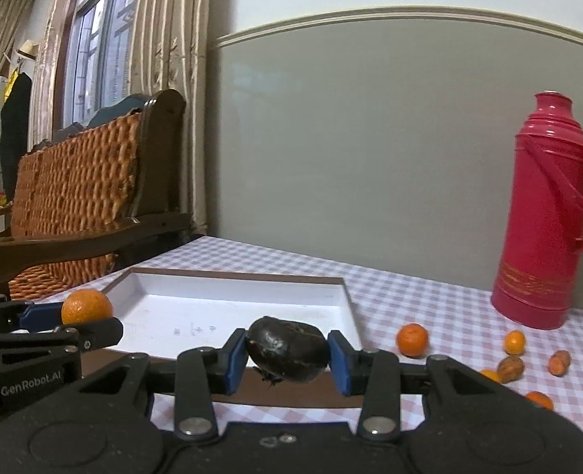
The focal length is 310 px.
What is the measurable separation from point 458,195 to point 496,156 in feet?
0.370

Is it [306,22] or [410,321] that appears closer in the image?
[410,321]

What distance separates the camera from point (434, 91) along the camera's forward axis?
20.31 inches

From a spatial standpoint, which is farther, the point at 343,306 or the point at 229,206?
the point at 229,206

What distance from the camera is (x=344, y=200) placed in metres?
0.658

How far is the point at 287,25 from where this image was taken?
0.633 m

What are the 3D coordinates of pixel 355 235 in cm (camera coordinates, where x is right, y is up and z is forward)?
(13.7, 0.3, 66.0)

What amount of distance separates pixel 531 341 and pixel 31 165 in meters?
2.038

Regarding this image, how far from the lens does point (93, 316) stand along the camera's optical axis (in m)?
0.173

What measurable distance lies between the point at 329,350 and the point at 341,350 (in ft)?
0.055

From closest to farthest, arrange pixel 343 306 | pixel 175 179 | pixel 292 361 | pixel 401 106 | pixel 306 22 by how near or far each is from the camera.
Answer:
1. pixel 292 361
2. pixel 343 306
3. pixel 401 106
4. pixel 306 22
5. pixel 175 179

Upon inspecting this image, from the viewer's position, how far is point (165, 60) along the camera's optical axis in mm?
740

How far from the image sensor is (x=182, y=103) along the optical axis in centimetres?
74.8

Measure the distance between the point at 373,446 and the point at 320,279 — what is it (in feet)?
1.299

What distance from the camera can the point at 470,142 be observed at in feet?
1.648

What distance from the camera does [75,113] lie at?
1.566m

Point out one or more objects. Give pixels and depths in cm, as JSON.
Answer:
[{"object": "checked tablecloth", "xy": [443, 305], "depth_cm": 45.3}, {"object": "dark brown fruit", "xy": [288, 348], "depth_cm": 11.9}, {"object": "mandarin", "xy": [86, 306], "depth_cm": 17.2}, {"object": "red thermos", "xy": [551, 247], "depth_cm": 34.0}]

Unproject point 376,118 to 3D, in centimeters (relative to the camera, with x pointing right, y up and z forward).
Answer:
(17.2, 24.3, 58.6)
